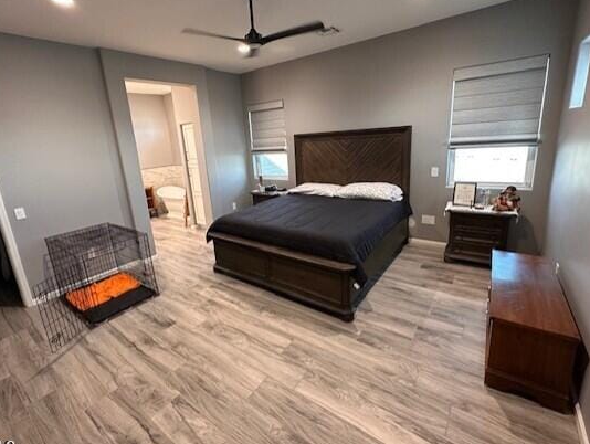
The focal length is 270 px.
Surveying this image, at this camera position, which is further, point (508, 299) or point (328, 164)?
point (328, 164)

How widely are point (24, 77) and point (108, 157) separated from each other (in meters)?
1.10

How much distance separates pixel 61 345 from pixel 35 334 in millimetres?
410

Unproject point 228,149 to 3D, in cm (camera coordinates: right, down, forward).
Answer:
(-129, -139, 506)

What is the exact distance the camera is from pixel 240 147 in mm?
5312

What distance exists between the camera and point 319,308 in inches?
105

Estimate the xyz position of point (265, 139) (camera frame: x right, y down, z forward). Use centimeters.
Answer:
(-59, -160, 516)

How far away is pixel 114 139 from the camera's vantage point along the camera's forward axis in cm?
340

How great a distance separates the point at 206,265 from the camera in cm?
377

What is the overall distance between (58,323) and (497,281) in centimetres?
391

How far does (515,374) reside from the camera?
1815 mm

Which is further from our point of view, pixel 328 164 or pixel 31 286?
pixel 328 164

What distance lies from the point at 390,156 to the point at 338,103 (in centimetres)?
115

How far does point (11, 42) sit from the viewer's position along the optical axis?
2479 millimetres

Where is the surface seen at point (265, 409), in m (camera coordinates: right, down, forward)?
(-0.19, 1.15, 1.77)

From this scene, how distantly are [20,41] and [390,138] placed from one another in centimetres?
444

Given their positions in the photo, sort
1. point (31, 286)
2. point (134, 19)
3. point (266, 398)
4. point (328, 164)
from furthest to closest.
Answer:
point (328, 164), point (31, 286), point (134, 19), point (266, 398)

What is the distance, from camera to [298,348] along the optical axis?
225cm

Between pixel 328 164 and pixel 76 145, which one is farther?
pixel 328 164

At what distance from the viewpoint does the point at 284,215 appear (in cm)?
324

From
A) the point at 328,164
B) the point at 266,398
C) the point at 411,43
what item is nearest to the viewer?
the point at 266,398

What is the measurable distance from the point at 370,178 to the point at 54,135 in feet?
13.4

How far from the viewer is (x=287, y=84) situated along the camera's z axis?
4.53 m
